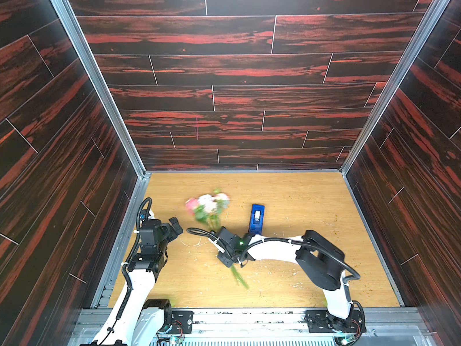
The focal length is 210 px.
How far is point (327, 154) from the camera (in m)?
1.157
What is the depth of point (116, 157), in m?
1.000
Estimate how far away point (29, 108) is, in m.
0.583
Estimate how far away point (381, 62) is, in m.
0.805
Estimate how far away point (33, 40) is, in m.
0.587
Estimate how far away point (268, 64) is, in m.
0.796
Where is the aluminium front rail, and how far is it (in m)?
(411, 326), 0.741 m
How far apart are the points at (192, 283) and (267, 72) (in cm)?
87.8
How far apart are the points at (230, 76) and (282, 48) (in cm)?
20.9
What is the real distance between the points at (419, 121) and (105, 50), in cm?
115.9
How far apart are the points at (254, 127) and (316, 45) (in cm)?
38.8
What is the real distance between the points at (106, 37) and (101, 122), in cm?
31.5
